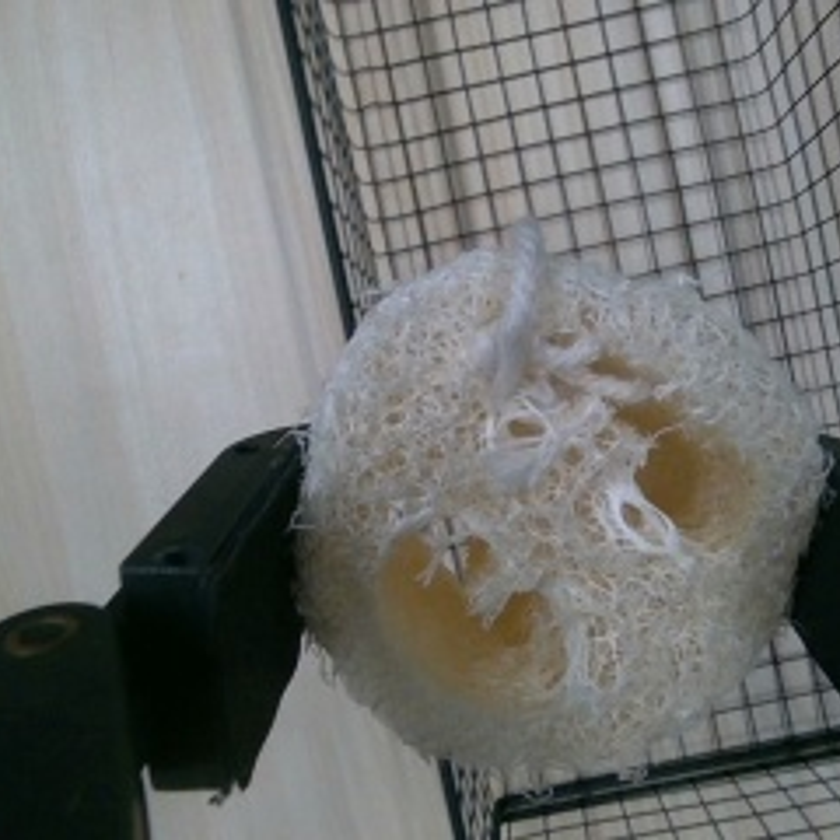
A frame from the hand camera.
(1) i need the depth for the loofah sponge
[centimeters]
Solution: 6.9 cm
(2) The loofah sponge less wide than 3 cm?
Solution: no
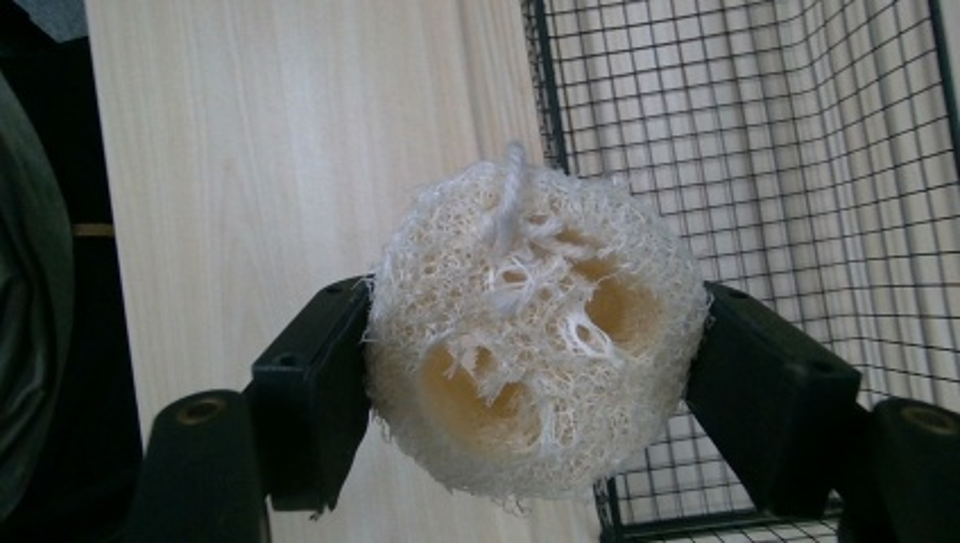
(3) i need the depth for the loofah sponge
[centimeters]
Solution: 6.9 cm
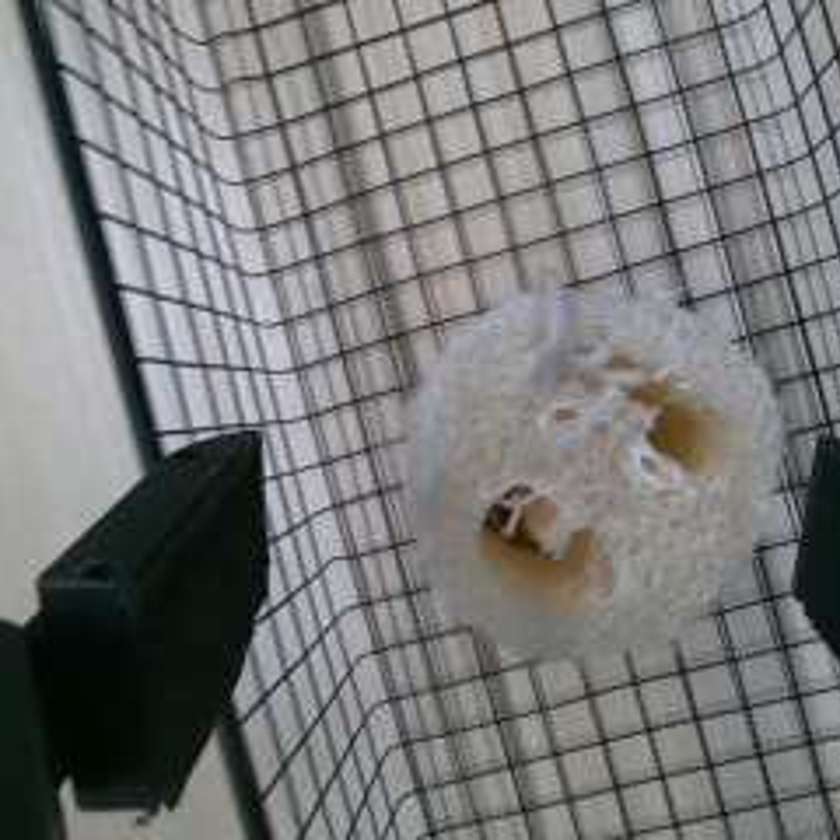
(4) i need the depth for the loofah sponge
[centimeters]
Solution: 11.6 cm
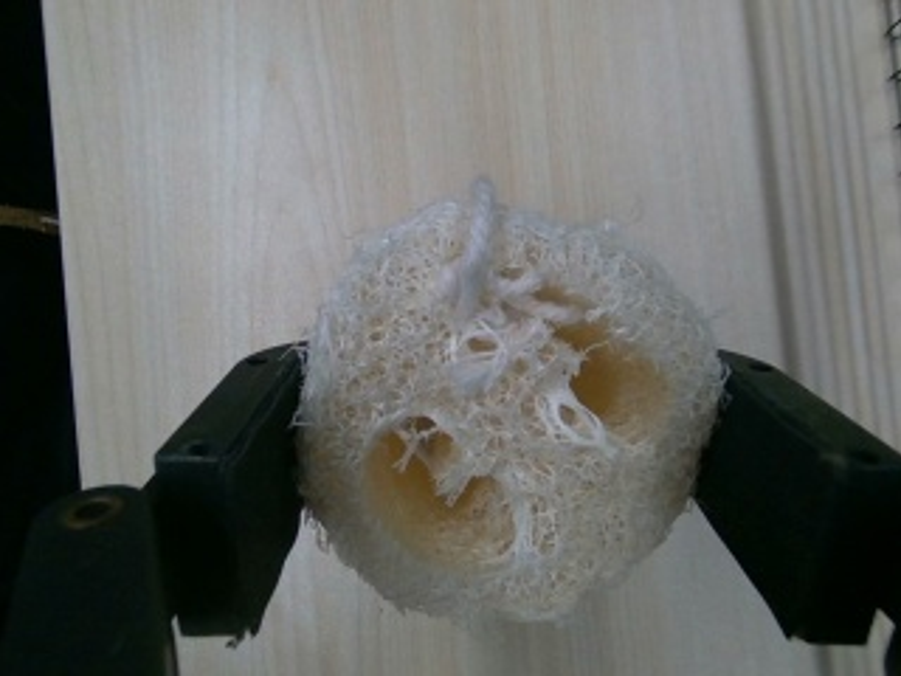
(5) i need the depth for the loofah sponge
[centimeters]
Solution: 6.9 cm
